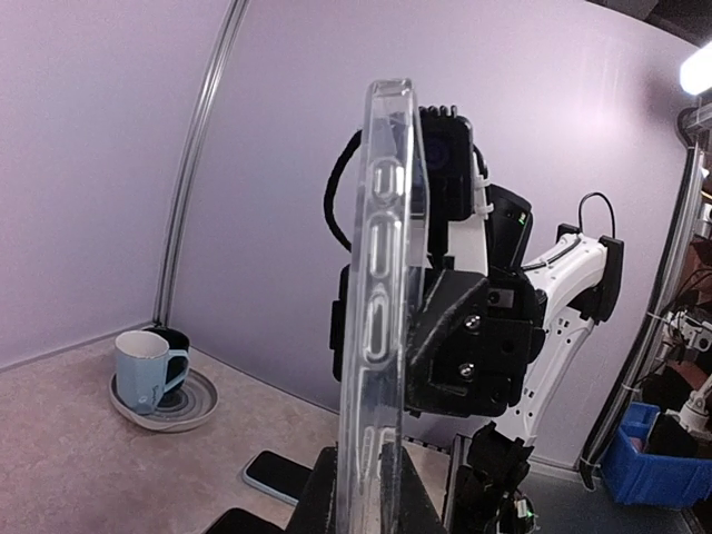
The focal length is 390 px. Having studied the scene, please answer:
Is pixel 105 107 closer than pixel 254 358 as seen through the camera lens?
Yes

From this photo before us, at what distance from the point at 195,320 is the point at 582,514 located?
917 millimetres

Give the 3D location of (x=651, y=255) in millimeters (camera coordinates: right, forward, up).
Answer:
(549, 591, 23)

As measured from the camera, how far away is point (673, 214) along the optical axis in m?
0.569

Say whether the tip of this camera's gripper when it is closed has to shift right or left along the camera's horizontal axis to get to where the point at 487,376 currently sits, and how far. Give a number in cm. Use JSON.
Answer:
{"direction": "right", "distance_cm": 5.9}

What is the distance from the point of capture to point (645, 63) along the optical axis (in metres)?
0.547

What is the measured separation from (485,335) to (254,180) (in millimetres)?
720

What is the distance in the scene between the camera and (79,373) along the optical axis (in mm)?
545

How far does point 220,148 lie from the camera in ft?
2.684

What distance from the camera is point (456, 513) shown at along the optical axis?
0.486 m

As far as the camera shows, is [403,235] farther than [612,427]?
No

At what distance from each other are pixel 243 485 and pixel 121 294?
523mm

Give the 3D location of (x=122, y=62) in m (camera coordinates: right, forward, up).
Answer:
(-0.428, 0.561, 0.374)

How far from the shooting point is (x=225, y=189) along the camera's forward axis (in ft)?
2.701

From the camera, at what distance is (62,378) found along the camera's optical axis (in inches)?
20.04

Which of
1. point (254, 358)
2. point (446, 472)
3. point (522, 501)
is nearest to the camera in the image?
point (522, 501)

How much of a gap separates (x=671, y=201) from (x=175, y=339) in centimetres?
94.2

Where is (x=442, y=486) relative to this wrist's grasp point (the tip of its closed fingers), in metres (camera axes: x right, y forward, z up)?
(0.137, 0.465, -0.304)

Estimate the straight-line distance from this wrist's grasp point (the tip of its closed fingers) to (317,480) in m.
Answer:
0.022

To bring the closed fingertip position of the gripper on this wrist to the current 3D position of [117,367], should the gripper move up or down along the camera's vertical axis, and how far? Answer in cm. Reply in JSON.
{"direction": "down", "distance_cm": 9.2}

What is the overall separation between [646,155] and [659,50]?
0.764ft

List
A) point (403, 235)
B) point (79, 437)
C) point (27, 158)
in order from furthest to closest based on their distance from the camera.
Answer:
point (27, 158), point (79, 437), point (403, 235)

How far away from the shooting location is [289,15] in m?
0.740

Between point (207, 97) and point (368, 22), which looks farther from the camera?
point (207, 97)

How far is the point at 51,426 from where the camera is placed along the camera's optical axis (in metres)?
0.401

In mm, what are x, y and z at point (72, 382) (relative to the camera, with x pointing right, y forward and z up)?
(-472, 515, -190)

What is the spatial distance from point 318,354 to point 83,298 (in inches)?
19.66
